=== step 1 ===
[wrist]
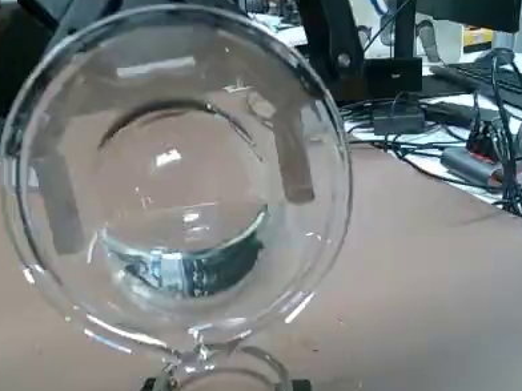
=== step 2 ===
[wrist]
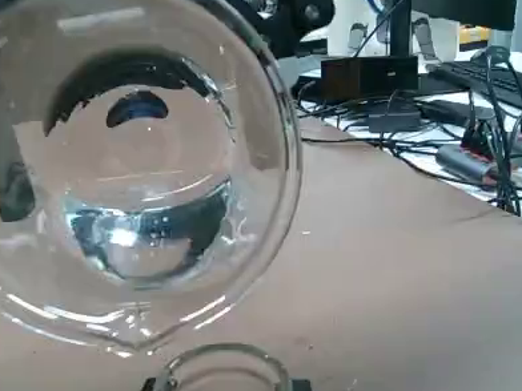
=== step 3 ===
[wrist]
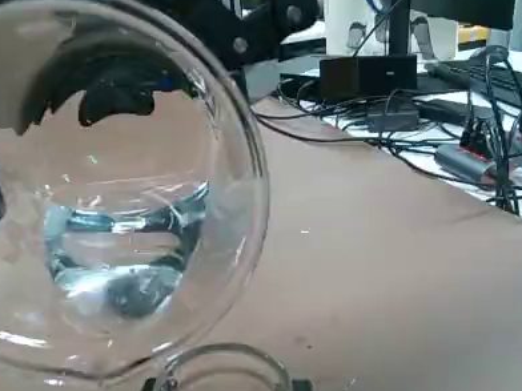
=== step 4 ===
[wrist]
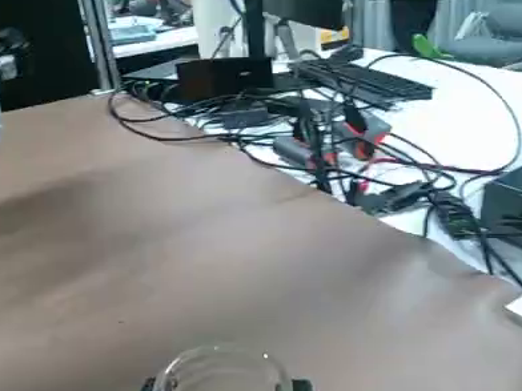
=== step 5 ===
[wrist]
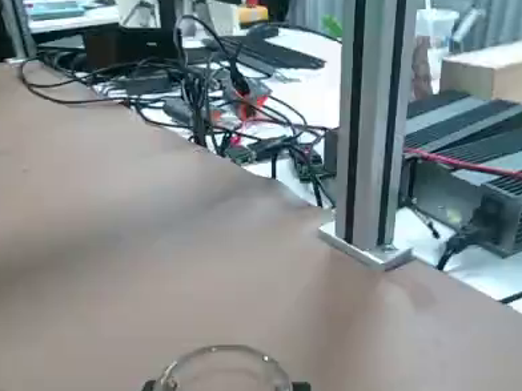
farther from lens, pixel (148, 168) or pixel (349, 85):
Pixel (148, 168)
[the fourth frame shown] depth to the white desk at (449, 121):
84 centimeters
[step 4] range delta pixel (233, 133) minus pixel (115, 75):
-43 centimeters
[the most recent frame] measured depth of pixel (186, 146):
71 centimeters
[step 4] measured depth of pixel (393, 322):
41 centimeters
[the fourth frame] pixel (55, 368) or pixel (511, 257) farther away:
Pixel (511, 257)
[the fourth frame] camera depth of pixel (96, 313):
46 centimeters
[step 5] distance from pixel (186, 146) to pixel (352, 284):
37 centimeters
